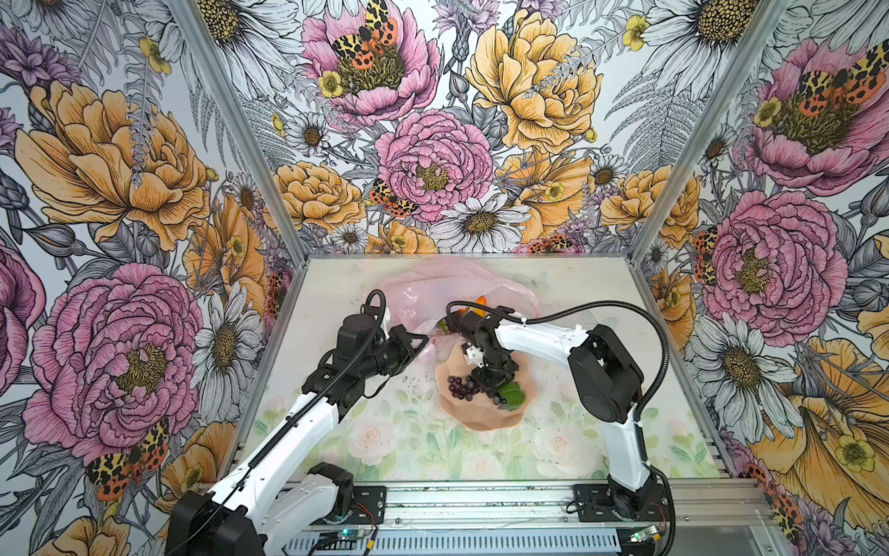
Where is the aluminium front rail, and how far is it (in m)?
(413, 512), 0.748 m
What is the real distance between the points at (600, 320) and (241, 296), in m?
1.03
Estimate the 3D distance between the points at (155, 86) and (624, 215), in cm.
124.4
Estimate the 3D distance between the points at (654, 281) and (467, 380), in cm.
75.8
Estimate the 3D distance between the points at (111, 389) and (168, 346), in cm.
12.6
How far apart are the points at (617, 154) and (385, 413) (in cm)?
95.6
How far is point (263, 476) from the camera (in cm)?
44.0
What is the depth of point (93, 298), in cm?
55.1
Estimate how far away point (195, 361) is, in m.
0.77
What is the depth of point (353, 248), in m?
1.27
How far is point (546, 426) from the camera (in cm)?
86.4
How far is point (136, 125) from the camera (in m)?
0.63
